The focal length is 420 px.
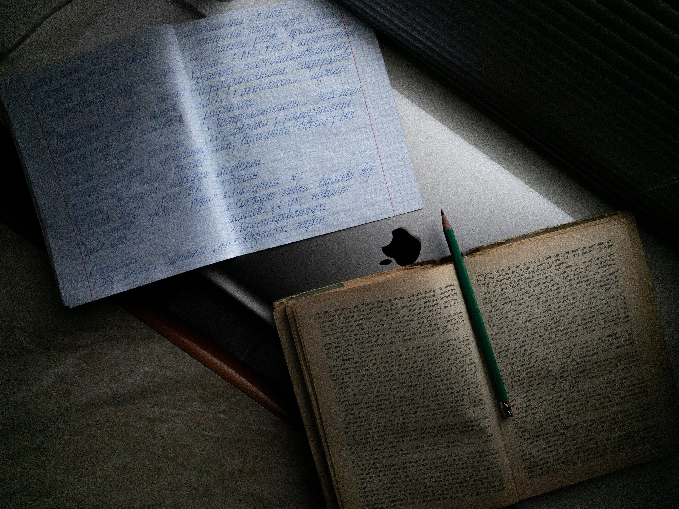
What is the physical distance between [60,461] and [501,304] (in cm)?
51

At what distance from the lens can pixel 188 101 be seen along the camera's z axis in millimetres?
459

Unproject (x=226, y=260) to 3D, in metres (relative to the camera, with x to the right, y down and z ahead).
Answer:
(-0.12, 0.01, 0.46)

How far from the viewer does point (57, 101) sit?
47 centimetres

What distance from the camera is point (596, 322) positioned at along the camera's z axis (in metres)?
0.44

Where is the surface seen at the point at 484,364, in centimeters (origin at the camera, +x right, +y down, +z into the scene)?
(15, 11, 44)

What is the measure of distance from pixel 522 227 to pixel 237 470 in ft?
1.35

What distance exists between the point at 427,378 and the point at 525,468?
0.14 m

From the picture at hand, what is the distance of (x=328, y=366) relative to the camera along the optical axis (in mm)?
443

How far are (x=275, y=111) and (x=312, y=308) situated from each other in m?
0.22

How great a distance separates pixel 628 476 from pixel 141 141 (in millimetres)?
634

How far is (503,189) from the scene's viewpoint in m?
0.45

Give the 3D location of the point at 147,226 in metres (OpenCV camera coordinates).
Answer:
(-0.21, -0.03, 0.46)

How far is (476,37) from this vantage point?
0.40m

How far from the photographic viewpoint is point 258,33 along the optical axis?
1.54 feet

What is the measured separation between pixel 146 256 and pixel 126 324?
0.28 ft

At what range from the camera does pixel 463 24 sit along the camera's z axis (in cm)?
39

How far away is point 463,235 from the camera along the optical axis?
1.47 ft
